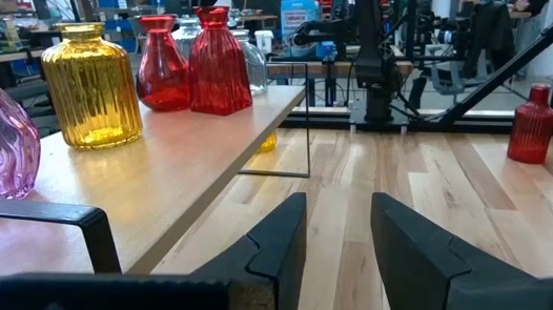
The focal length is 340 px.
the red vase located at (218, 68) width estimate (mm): 57
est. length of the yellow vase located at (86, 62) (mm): 95
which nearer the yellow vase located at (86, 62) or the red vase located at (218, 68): yellow vase
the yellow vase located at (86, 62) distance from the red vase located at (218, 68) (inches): 5.1
